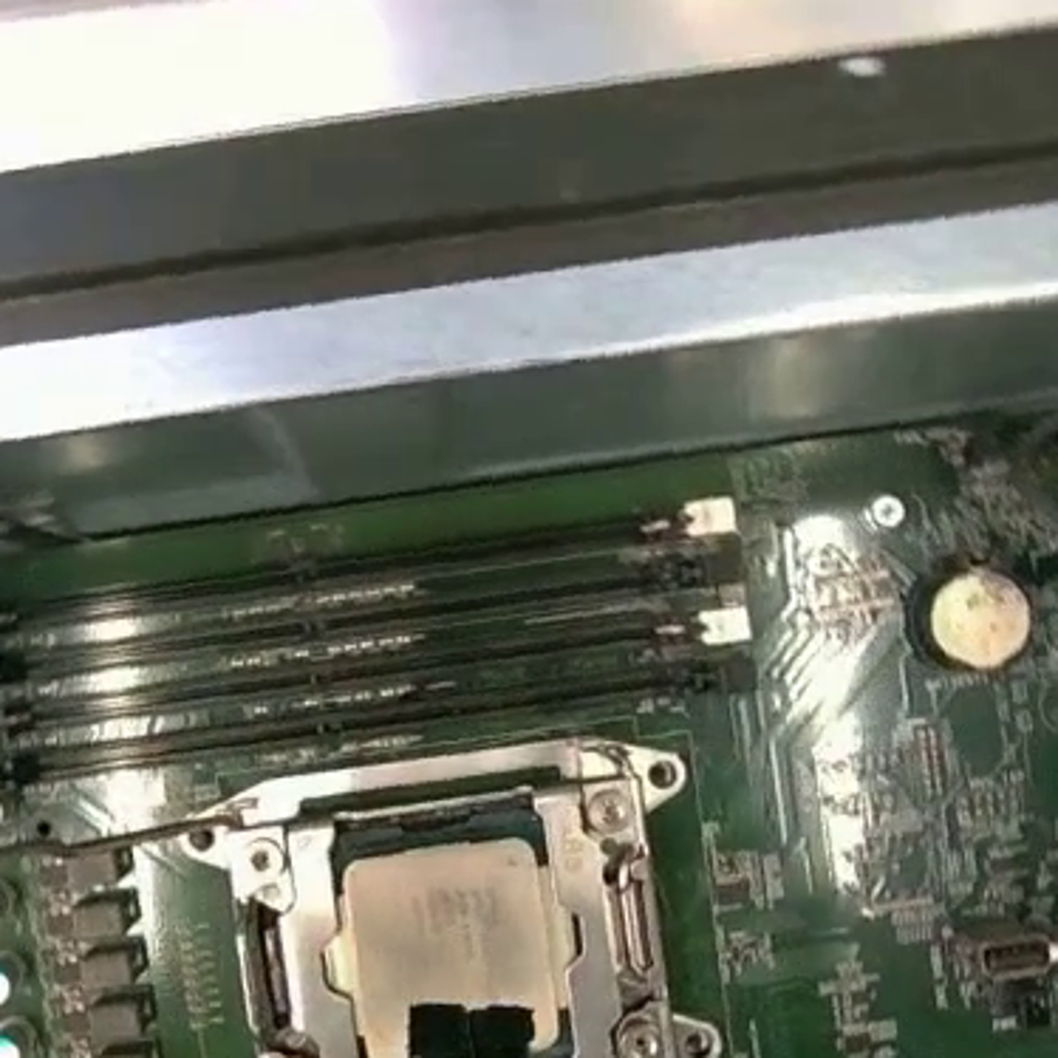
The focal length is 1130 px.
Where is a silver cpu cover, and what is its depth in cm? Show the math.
Location: (493, 892)
Endpoints: (243, 967), (655, 913)
Size in pixels = √((655 - 243)² + (967 - 913)²) = 416 px
Actual size ≈ 8.2 cm
Depth = focal length · actual size / size in pixels = 1130 · 8.2 / 416 = 22.3 cm
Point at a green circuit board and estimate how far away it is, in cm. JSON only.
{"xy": [884, 801], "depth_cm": 22.8}
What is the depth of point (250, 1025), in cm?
22.4
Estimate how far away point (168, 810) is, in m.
0.23
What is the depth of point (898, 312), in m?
0.08
